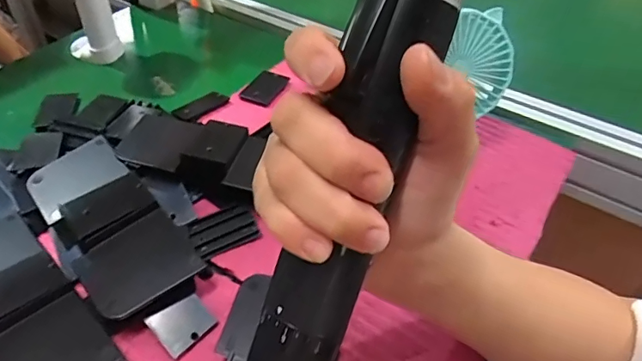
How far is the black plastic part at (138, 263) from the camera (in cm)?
33.3
